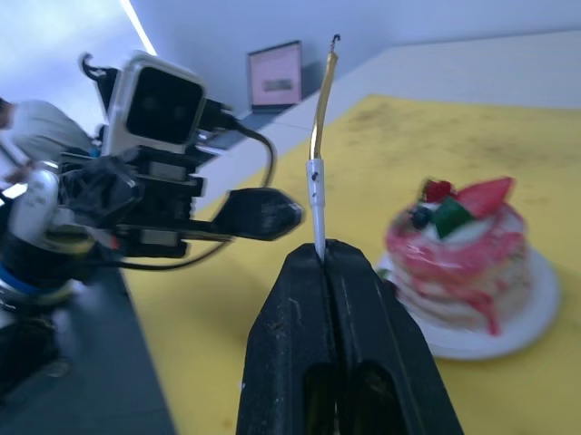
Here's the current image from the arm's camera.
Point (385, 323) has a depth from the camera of 2.5in.
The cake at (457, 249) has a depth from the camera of 8.1in.
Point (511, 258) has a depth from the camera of 8.0in.
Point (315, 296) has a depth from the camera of 2.7in.
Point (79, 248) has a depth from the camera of 12.3in.
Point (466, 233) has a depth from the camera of 8.1in.
